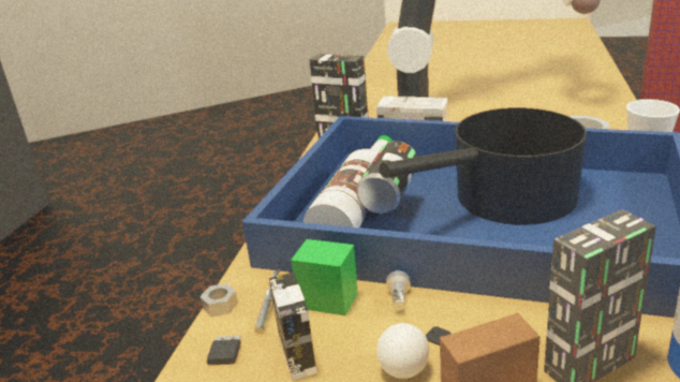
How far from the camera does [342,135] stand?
3.853 ft

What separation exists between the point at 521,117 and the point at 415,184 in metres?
0.214

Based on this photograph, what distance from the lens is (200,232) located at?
2.709 m

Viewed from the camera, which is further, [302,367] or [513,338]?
[302,367]

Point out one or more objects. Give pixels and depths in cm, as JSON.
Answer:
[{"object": "box", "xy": [596, 298], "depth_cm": 58.1}, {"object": "nut", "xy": [219, 299], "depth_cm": 80.0}, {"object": "block", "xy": [326, 276], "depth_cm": 75.7}, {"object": "pot", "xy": [508, 176], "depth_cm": 88.5}]

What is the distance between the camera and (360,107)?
1.195m

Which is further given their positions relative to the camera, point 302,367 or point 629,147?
point 629,147

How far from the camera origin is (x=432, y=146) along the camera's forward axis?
1.138 metres

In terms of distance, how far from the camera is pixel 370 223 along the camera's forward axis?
96.4 cm

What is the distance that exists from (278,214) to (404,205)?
20.9 cm

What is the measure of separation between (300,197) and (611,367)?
536 mm

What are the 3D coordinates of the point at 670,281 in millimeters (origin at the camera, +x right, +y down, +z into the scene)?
(380, 104, 690)

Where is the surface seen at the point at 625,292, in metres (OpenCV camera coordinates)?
(0.284, 0.101, 0.602)

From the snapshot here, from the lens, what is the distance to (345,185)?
0.923 meters

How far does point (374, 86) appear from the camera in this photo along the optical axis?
1.569 meters

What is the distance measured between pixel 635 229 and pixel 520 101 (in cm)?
85.2

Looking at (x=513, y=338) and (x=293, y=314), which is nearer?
(x=513, y=338)

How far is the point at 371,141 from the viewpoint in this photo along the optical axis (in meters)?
1.176
